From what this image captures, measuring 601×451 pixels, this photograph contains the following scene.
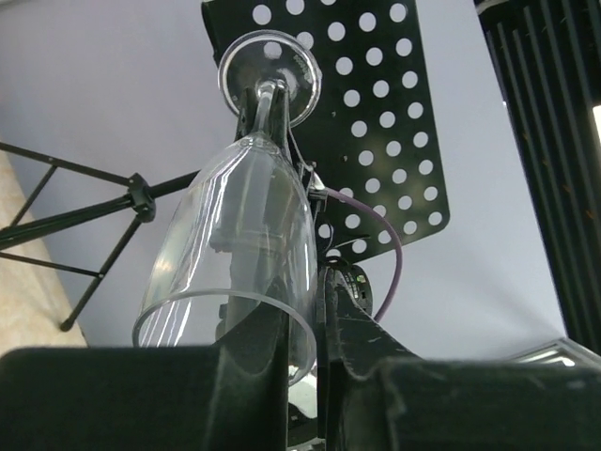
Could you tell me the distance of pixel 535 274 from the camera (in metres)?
0.83

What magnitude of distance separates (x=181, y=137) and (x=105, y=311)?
1.283ft

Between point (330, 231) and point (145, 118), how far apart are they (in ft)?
1.51

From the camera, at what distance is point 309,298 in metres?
0.12

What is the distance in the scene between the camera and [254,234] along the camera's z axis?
131mm

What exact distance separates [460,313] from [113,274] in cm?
72.8

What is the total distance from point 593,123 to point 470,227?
170.2 centimetres

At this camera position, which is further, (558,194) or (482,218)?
(558,194)

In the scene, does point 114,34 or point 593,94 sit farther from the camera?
point 593,94

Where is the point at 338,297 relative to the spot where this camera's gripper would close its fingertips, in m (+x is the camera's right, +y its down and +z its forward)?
(0.007, 0.001, -0.037)

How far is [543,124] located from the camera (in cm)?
240.4

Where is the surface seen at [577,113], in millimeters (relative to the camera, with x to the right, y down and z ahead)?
(1460, -590, 2081)

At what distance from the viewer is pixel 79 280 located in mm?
824

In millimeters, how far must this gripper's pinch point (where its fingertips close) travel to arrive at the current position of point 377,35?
472

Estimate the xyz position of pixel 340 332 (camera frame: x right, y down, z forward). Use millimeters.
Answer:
(9, 23, 88)

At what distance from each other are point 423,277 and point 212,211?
2.526 feet

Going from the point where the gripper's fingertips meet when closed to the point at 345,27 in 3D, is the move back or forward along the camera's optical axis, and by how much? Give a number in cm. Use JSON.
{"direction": "forward", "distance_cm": 36.6}

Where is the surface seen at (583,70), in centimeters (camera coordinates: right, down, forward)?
(138.7, -75.6, 193.5)

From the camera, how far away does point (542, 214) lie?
8.912 ft

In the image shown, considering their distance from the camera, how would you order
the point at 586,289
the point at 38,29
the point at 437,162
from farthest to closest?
the point at 586,289, the point at 38,29, the point at 437,162

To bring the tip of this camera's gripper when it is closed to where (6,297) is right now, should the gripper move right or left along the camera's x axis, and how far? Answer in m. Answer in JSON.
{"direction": "left", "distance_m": 0.460}

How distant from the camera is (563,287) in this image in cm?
271.9

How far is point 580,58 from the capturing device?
6.337 feet

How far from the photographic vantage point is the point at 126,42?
78.7cm

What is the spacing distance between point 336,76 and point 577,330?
299.7cm

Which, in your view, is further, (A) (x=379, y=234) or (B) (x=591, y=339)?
(B) (x=591, y=339)

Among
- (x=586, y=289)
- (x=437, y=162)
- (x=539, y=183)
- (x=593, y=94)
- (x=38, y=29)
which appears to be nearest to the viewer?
(x=437, y=162)
